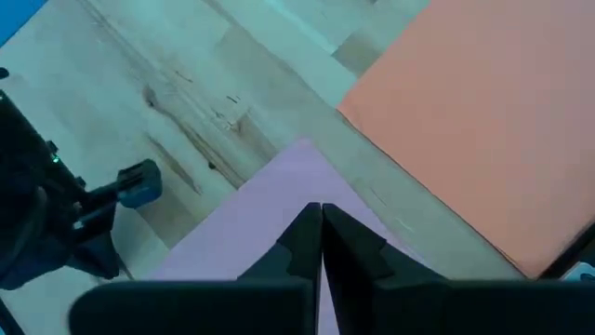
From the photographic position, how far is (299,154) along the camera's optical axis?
299 millimetres

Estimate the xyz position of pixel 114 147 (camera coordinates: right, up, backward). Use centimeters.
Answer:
(-20.5, 2.4, -33.7)

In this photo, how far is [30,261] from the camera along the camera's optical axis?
0.692 feet

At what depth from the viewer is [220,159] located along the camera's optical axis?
314 millimetres

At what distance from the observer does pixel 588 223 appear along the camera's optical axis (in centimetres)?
24.6

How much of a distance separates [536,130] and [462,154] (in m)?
0.07

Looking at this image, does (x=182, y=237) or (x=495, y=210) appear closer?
(x=495, y=210)

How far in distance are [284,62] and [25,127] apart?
230 millimetres

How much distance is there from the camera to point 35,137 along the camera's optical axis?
0.24 meters

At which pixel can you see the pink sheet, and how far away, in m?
(251, 232), 0.297 m

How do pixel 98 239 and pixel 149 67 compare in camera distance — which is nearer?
pixel 98 239

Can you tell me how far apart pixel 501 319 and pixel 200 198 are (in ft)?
1.00

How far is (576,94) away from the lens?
0.851 ft

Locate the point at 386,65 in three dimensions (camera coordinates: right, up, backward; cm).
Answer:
(8.8, 10.1, -29.4)

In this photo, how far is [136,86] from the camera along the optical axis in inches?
13.46

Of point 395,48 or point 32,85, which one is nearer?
point 395,48

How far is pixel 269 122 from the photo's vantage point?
1.016 feet

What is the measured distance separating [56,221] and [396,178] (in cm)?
27.7
